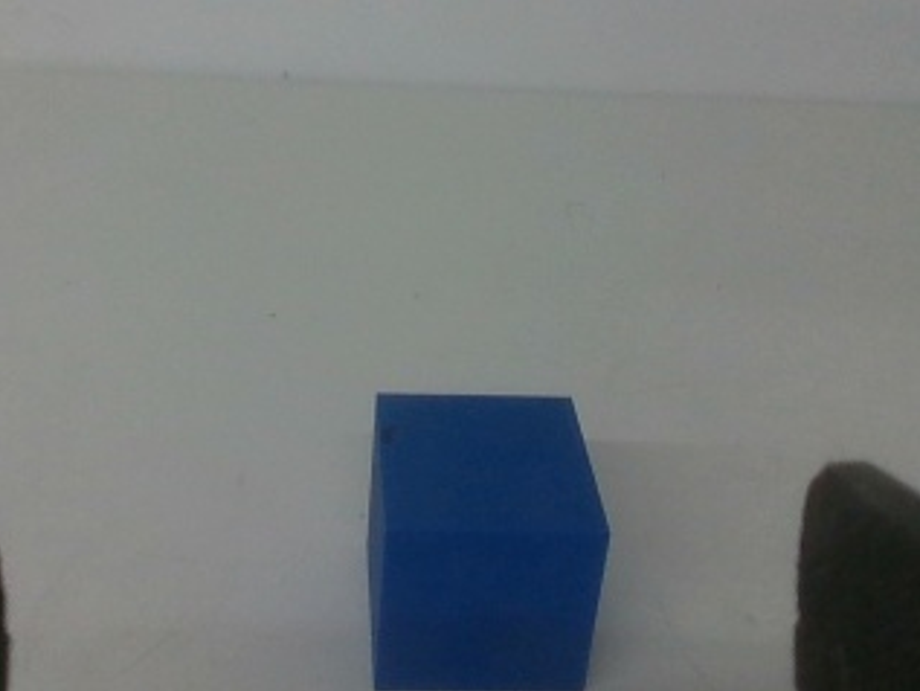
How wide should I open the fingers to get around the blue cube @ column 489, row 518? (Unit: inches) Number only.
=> 2.1
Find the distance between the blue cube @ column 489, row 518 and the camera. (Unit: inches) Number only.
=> 11.4
